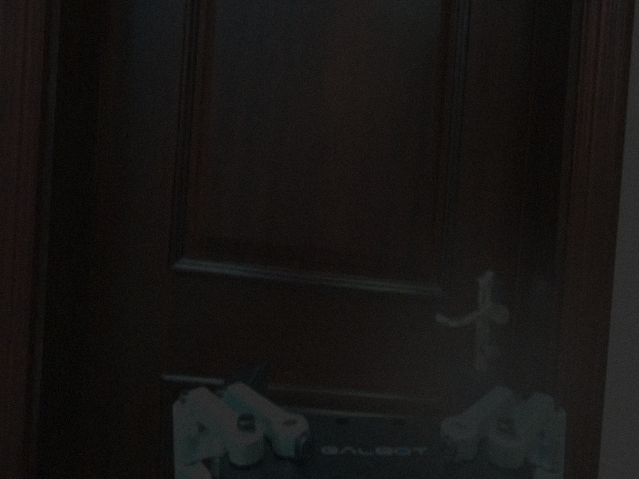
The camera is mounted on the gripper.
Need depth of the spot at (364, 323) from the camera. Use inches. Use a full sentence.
Seen from the camera, the spot at (364, 323) lies at a depth of 24.5 inches.
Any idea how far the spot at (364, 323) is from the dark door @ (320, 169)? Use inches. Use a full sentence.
Measured in 3D, the distance from the spot at (364, 323) to the dark door @ (320, 169) is 7.8 inches.
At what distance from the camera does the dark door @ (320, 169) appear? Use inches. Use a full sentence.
Relative to the camera, the dark door @ (320, 169) sits at a depth of 24.6 inches.
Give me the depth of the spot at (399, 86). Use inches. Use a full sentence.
The camera sees the spot at (399, 86) at a depth of 24.7 inches.
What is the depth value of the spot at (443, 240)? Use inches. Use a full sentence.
Looking through the camera, the spot at (443, 240) is about 24.8 inches away.
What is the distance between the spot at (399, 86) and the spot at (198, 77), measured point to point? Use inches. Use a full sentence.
A string stretched from the spot at (399, 86) to the spot at (198, 77) would measure 12.6 inches.
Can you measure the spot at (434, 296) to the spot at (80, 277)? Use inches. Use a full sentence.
The distance separating the spot at (434, 296) and the spot at (80, 277) is roughly 21.2 inches.
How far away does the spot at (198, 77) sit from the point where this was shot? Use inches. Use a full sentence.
In this image, the depth of the spot at (198, 77) is roughly 24.4 inches.
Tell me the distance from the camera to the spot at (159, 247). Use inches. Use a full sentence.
In this image, the depth of the spot at (159, 247) is roughly 24.3 inches.
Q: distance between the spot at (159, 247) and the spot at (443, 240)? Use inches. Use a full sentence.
Measured in 3D, the distance from the spot at (159, 247) to the spot at (443, 240) is 17.8 inches.
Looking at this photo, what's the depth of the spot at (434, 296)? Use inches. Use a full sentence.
The distance from the camera to the spot at (434, 296) is 24.6 inches.
